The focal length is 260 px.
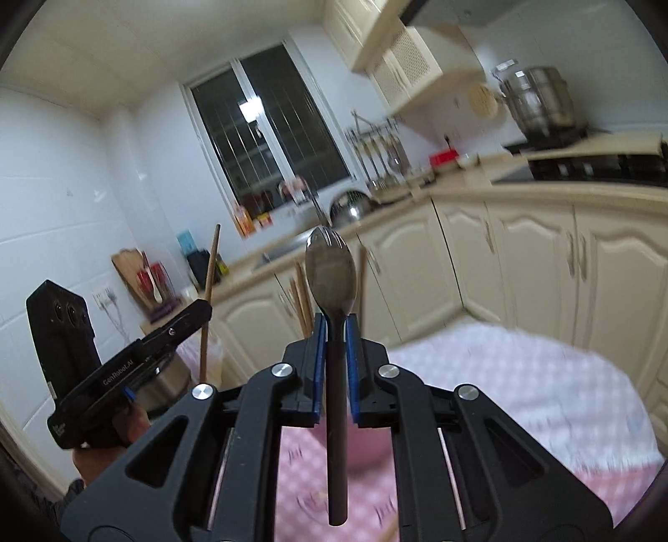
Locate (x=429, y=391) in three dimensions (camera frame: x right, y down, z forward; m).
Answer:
(0.029, 0.042, 0.069)

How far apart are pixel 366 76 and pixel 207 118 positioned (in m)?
1.224

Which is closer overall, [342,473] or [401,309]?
[342,473]

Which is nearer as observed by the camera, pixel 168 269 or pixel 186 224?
pixel 168 269

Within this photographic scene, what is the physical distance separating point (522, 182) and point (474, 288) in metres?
0.671

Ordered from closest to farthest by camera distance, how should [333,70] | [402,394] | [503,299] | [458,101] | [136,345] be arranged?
[402,394]
[136,345]
[503,299]
[458,101]
[333,70]

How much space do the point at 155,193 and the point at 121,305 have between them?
0.836 m

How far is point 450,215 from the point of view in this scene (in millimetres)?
1130

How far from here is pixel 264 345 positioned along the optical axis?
1.241 metres

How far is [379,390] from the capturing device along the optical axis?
74 mm

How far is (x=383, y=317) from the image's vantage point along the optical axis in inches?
51.77

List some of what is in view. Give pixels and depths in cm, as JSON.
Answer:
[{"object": "spork", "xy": [330, 271], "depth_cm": 12.1}, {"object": "worktop", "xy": [522, 375], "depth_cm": 23.6}]

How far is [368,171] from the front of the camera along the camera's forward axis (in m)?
1.728

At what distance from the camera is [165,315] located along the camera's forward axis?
118.7 centimetres

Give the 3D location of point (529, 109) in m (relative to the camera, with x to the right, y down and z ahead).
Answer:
(0.664, -0.505, 0.587)

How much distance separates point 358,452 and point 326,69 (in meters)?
2.055

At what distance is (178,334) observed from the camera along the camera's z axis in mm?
157

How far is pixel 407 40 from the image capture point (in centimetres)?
96.7
